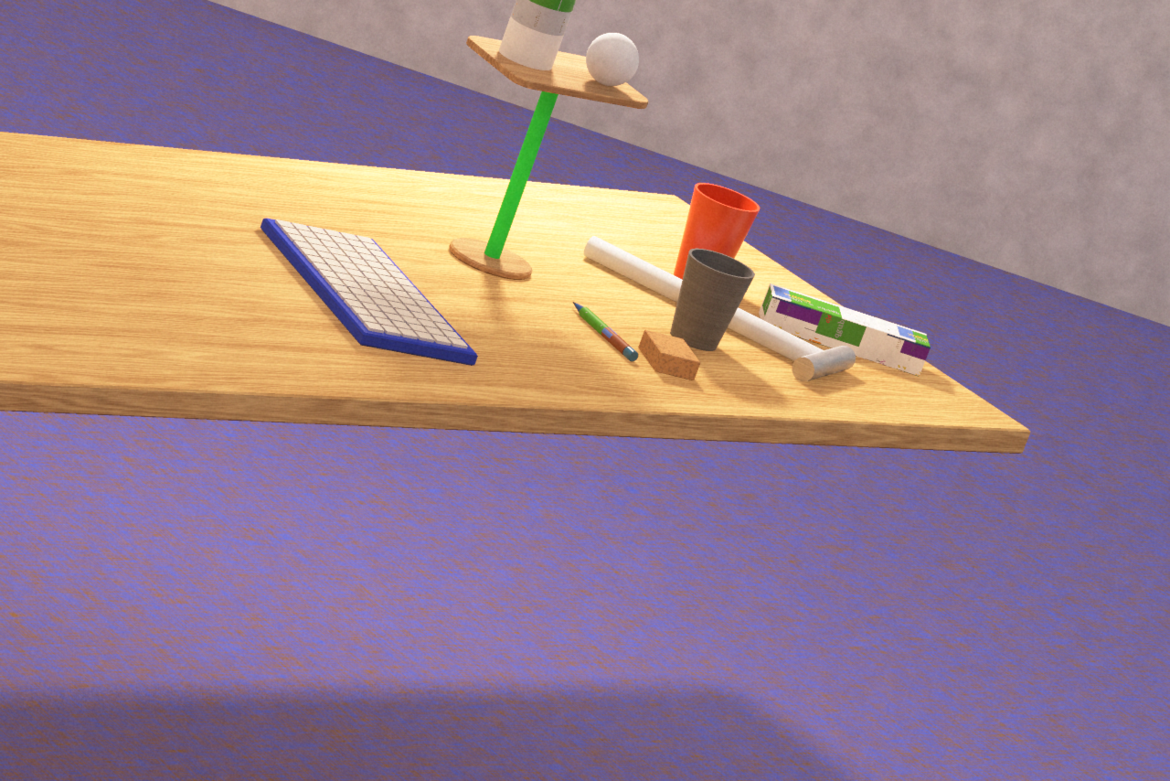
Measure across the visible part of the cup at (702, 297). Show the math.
True size ≈ 6.4 cm
Edge pixels: (681, 287), (734, 314)
Size in the image = sqrt((734 - 681)^2 + (314 - 287)^2) = 59 px
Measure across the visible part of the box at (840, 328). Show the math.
True size ≈ 19.4 cm
Edge pixels: (762, 303), (926, 356)
Size in the image = sqrt((926 - 762)^2 + (356 - 303)^2) = 172 px
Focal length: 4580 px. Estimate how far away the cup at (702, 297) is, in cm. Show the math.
Depth = focal length * true size / size in the image = 4580 * 6.4 / 59 = 496.8 cm
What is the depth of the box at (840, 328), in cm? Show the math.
Depth = focal length * true size / size in the image = 4580 * 19.4 / 172 = 516.6 cm
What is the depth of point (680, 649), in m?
5.87
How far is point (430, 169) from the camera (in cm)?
756.5
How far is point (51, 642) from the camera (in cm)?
519.1
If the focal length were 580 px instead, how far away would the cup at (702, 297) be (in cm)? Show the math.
Depth = focal length * true size / size in the image = 580 * 6.4 / 59 = 62.9 cm
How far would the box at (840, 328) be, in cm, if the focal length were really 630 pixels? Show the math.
Depth = focal length * true size / size in the image = 630 * 19.4 / 172 = 71.1 cm
